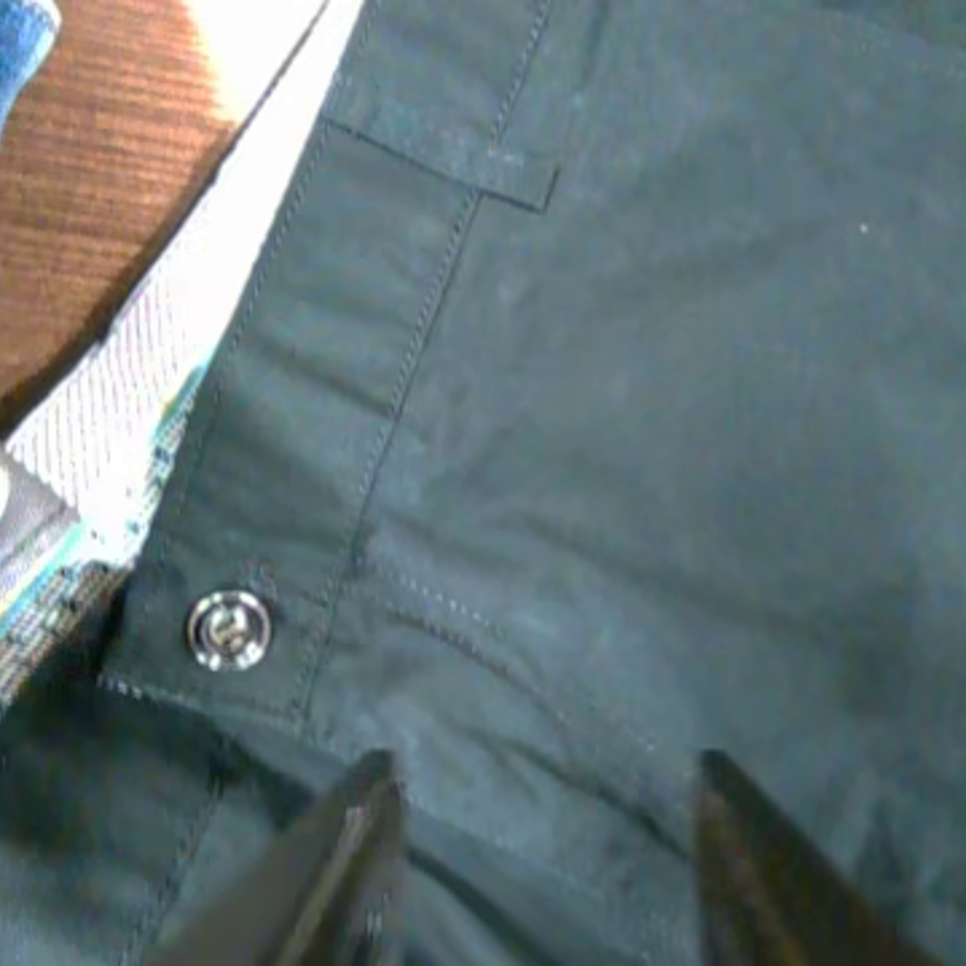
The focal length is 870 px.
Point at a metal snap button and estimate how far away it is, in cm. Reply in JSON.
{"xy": [234, 623], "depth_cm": 18.0}
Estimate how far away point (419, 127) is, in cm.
19.8
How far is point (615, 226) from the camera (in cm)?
20.8
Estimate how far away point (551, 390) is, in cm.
20.2
